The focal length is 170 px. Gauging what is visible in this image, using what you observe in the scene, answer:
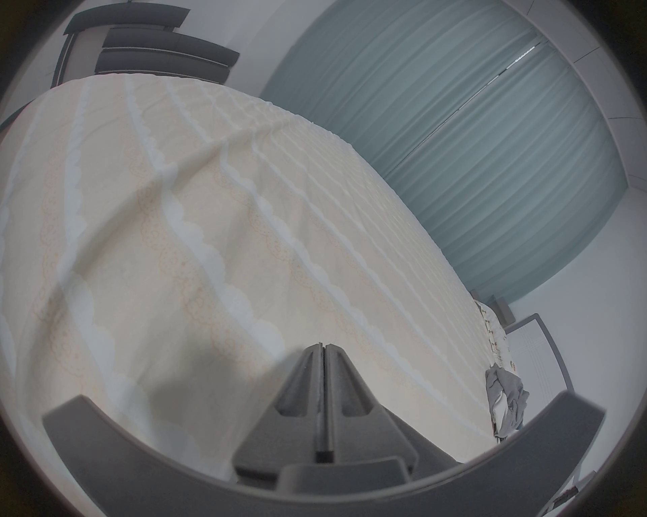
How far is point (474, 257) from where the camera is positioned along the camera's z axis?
122.0 centimetres

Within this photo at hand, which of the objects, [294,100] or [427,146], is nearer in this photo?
[427,146]

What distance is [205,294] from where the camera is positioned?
0.088 meters

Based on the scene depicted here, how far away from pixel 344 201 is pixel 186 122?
0.890ft

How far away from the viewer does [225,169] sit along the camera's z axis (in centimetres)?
14.8

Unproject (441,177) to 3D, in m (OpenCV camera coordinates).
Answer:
(0.925, -0.634, 1.129)

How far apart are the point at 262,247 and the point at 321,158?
0.343 m

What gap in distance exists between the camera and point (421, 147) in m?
1.102

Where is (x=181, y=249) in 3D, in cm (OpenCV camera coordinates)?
(-8.6, -0.6, 9.0)

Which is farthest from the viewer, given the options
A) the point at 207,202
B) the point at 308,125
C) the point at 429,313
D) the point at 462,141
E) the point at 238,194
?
the point at 462,141

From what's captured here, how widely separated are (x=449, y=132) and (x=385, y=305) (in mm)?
1537

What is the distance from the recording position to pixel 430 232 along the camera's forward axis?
4.345 ft

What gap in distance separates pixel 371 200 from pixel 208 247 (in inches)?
17.13

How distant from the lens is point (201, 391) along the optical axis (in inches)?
2.43

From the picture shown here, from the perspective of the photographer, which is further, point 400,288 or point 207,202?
point 400,288

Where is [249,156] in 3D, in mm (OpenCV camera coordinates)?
(-90, -127, 188)

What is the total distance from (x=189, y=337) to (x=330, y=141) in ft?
2.552

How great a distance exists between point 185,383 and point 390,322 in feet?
0.649

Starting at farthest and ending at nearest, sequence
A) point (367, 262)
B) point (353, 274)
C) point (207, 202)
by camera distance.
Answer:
point (367, 262), point (353, 274), point (207, 202)

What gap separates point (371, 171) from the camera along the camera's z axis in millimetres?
870

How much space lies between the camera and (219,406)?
0.063 m

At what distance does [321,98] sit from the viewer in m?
1.216

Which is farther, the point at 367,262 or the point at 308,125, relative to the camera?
the point at 308,125
